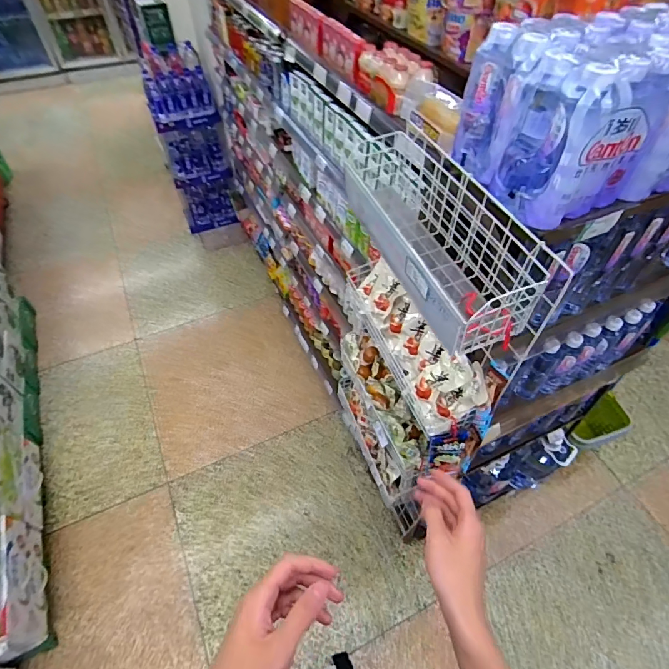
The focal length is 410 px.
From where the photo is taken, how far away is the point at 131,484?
162.8 cm

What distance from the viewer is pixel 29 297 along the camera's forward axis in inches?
86.21

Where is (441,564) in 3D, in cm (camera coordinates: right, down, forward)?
(11.4, 24.5, 43.9)

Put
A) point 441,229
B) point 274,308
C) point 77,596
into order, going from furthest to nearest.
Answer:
point 274,308, point 77,596, point 441,229

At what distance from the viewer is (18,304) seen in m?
2.01

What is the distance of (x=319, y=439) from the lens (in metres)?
1.76

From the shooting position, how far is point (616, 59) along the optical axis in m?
0.45

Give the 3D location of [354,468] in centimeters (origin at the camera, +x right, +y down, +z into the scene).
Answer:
(8.3, 54.9, 168.6)

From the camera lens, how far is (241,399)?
1.88m

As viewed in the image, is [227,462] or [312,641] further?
[227,462]

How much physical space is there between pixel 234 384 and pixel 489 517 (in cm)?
122.3

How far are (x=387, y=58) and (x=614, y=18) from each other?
44.4 centimetres

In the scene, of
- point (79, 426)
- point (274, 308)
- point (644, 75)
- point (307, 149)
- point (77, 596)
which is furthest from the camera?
point (274, 308)

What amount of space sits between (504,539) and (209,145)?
236.0 centimetres

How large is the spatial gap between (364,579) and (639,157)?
147.2 centimetres

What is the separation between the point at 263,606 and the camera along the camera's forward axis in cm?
35.5

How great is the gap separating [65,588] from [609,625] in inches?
72.31

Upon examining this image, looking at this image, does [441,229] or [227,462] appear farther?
[227,462]

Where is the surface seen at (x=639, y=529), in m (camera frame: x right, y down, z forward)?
(1.167, 0.744, 1.572)

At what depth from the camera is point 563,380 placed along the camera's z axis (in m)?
0.97

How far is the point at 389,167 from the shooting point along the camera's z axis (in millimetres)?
866

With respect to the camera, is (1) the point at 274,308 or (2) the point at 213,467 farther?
(1) the point at 274,308

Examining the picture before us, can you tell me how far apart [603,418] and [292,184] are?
1518mm
